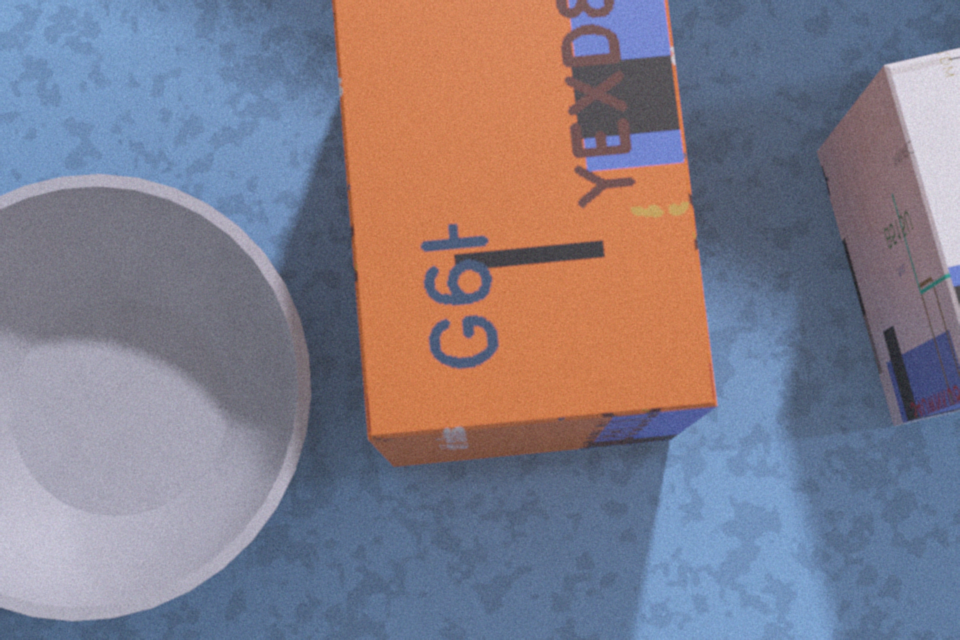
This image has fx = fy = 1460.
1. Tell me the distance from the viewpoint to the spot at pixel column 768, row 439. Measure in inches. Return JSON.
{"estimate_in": 14.6}
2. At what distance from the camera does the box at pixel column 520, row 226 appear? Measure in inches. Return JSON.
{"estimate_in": 11.8}
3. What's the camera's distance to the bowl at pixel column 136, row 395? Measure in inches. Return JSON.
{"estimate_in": 14.6}
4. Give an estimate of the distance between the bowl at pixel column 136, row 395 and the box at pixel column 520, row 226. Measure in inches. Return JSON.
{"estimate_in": 4.9}
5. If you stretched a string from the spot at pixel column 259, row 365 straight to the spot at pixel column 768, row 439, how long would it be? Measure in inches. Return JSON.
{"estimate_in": 5.1}
